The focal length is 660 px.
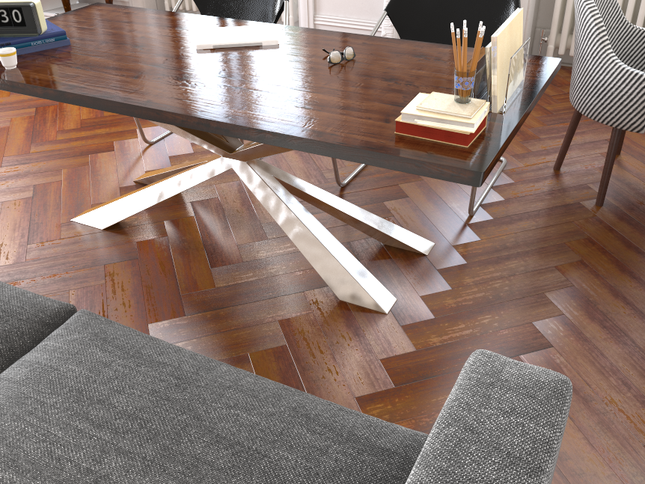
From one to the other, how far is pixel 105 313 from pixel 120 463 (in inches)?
44.3

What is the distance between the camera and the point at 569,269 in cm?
258

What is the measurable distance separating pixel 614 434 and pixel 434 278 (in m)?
0.88

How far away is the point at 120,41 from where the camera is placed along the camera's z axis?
271 cm

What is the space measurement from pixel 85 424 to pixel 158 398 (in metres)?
0.16

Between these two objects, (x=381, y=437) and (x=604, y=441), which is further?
(x=604, y=441)

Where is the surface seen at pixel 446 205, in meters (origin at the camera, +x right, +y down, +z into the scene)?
(0.57, -0.17, 3.03)

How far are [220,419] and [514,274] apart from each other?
4.86 ft

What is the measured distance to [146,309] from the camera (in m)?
2.44

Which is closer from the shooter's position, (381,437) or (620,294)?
(381,437)

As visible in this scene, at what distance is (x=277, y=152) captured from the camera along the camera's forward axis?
8.07 ft

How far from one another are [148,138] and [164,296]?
1513 millimetres

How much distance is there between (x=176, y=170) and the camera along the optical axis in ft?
9.81

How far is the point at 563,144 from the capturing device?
3.21 metres

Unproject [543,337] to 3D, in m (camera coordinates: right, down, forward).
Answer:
(0.76, 0.32, 2.25)

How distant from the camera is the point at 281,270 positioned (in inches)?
103

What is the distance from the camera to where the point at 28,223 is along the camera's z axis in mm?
2989

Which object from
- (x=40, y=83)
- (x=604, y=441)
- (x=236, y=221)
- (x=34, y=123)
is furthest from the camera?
(x=34, y=123)

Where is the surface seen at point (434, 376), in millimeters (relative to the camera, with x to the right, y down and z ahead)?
(358, 431, 2111)

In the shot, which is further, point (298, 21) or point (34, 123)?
point (298, 21)

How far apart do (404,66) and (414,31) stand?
90 cm

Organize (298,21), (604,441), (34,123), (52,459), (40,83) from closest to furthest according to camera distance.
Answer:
(52,459) < (604,441) < (40,83) < (34,123) < (298,21)

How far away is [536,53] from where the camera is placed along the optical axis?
4.78 meters
